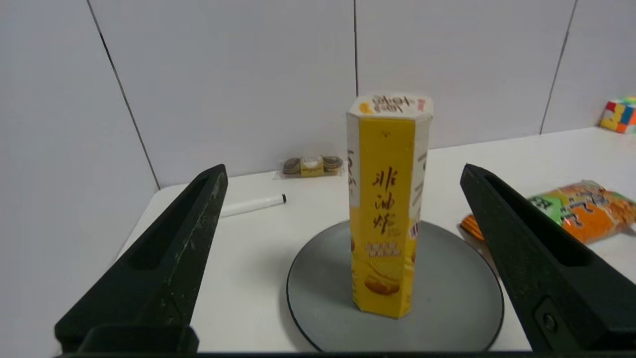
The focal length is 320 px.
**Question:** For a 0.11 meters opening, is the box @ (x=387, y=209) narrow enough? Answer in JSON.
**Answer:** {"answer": true}

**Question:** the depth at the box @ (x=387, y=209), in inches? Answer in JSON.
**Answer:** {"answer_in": 10}

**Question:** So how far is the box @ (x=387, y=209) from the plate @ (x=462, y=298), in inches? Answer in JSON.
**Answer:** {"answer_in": 6}

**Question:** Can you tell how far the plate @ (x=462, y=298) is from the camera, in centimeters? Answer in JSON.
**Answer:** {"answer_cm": 33}

